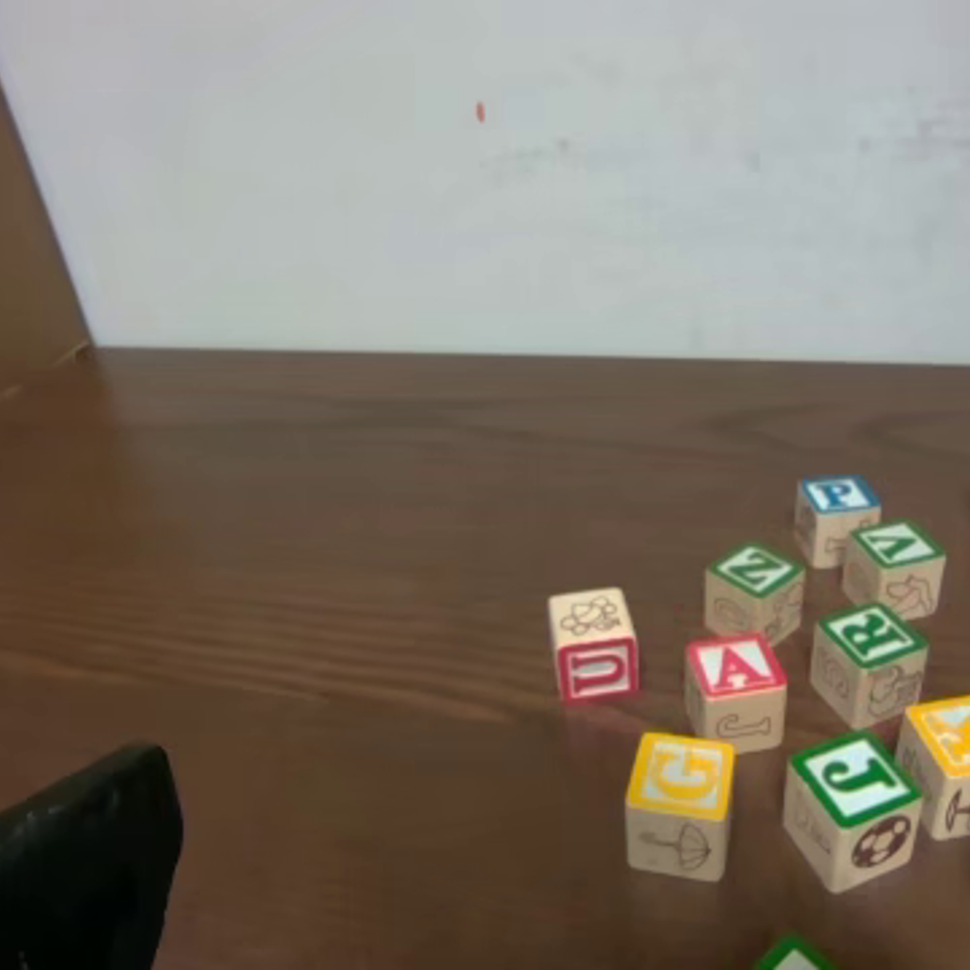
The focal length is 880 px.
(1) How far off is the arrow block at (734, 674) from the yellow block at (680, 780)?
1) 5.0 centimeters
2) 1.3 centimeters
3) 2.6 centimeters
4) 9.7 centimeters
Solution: 1)
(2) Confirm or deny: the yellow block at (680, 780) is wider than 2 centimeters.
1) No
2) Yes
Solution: 2)
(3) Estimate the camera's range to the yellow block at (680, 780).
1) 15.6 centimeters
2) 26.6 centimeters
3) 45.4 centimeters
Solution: 2)
